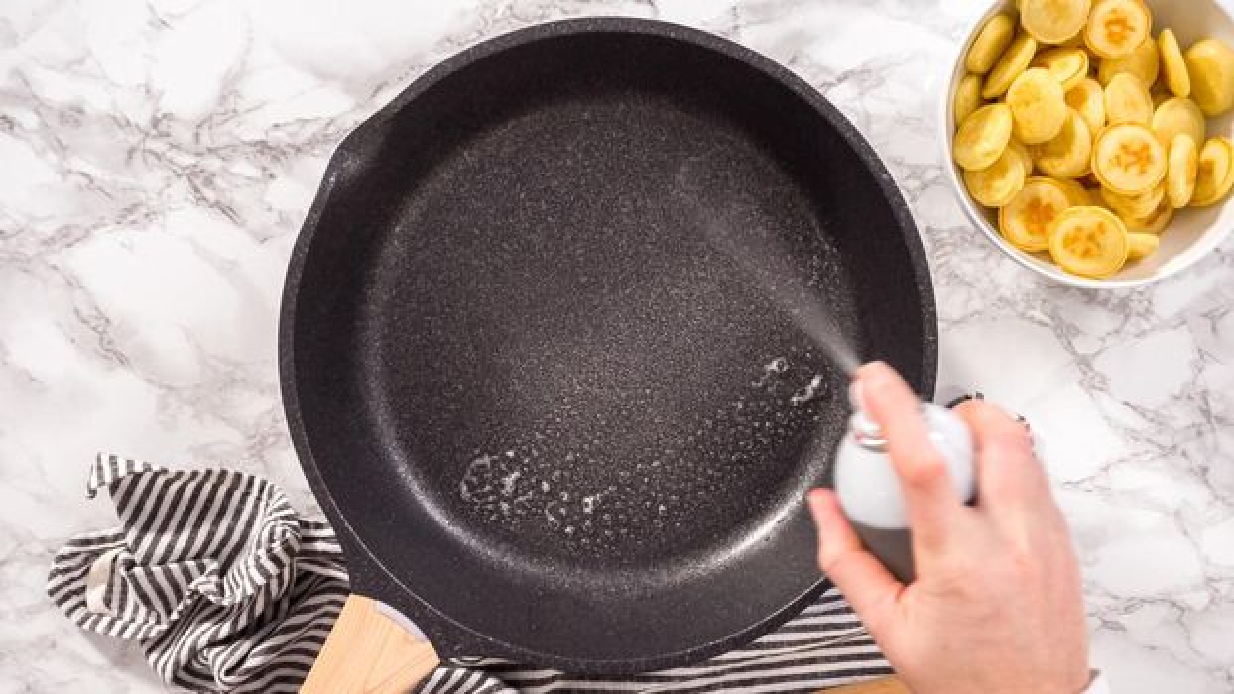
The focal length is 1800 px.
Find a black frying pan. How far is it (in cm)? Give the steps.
Pixel: (590, 340)
Opposite edges: (453, 655), (721, 42)
Size in the image = sqrt((721 - 453)**2 + (655 - 42)**2) = 669 px
Actual size ~ 28.5 cm
Distance = focal length * actual size / size in the image = 1800 * 28.5 / 669 = 76.7 cm
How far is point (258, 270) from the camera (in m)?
0.77
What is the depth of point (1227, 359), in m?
0.76
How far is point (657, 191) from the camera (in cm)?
76.6
